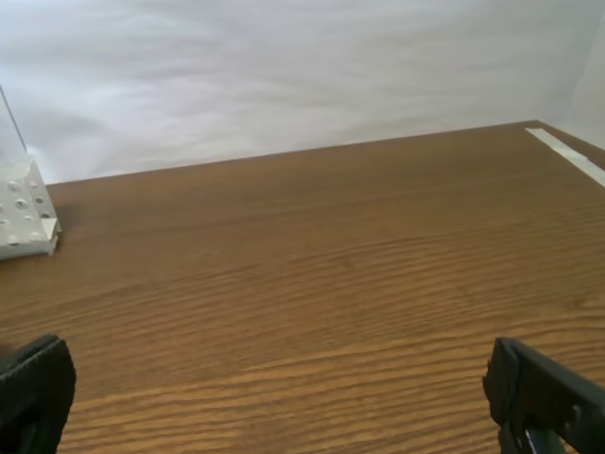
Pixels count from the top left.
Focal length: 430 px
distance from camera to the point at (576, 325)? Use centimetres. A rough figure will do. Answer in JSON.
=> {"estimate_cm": 33}
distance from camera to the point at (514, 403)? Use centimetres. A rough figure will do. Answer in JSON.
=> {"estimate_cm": 8}
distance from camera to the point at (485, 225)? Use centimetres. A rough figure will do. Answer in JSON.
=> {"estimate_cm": 46}
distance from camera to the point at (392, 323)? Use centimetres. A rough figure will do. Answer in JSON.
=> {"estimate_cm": 34}
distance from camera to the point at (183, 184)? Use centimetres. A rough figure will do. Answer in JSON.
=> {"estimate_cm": 56}
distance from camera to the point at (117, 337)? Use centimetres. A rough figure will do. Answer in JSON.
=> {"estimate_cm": 33}
